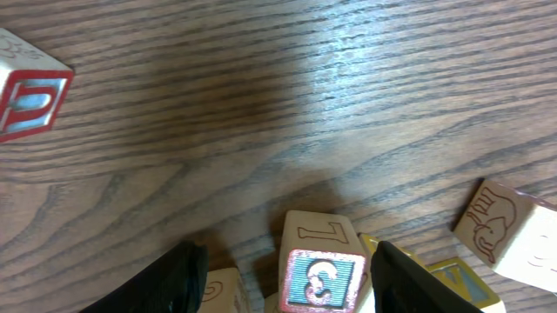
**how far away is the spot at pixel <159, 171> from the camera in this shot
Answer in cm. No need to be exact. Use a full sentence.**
The z-distance from the camera to the spot at pixel <159, 171> is 13 cm.

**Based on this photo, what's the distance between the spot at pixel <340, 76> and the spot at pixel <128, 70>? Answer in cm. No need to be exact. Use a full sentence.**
Going straight from the spot at pixel <340, 76> to the spot at pixel <128, 70> covers 9 cm.

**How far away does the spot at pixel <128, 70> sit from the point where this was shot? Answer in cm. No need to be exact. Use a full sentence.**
The spot at pixel <128, 70> is at a depth of 12 cm.

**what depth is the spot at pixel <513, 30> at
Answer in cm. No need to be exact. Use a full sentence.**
The camera sees the spot at pixel <513, 30> at a depth of 11 cm.

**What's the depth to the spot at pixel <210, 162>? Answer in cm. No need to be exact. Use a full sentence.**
Seen from the camera, the spot at pixel <210, 162> lies at a depth of 13 cm.

